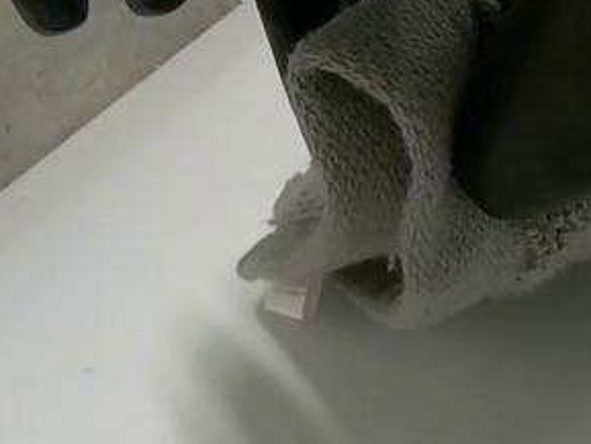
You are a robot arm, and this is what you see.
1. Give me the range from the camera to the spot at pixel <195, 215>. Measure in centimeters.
42.0 cm.
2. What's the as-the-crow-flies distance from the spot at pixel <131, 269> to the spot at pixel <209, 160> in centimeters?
8.3 cm.
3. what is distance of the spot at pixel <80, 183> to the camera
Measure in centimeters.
54.7 cm.
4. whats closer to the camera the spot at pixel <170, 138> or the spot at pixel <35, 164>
The spot at pixel <170, 138>.
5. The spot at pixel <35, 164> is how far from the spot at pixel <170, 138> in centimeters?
16.8 cm.
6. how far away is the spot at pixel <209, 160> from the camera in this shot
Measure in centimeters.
46.1 cm.
